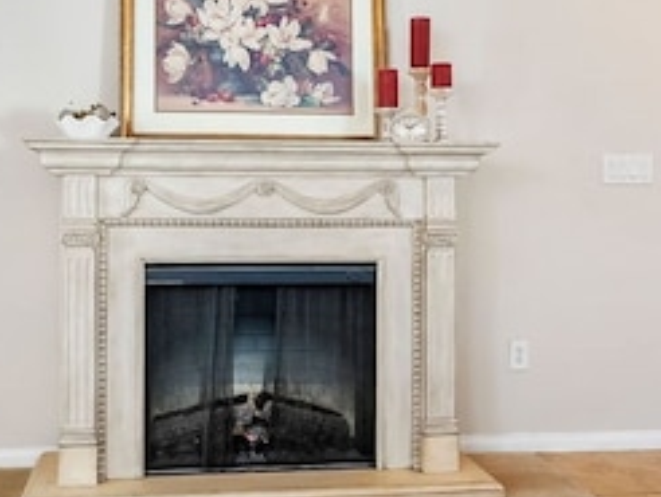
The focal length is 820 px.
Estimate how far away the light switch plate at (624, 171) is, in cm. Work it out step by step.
Edge pixels: (601, 168), (654, 168)
Physical span: about 22.0 cm
Span in pixels = 654 - 601 = 53 px
Depth = focal length * physical span / span in pixels = 820 * 22.0 / 53 = 340.4 cm
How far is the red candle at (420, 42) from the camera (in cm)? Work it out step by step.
Edge pixels: (420, 15), (420, 68)
Physical span: about 19.3 cm
Span in pixels = 68 - 15 = 53 px
Depth = focal length * physical span / span in pixels = 820 * 19.3 / 53 = 298.6 cm
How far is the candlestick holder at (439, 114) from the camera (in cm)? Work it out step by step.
Edge pixels: (440, 88), (437, 142)
Physical span: about 19.4 cm
Span in pixels = sqrt((440 - 437)^2 + (142 - 88)^2) = 54 px
Depth = focal length * physical span / span in pixels = 820 * 19.4 / 54 = 294.6 cm
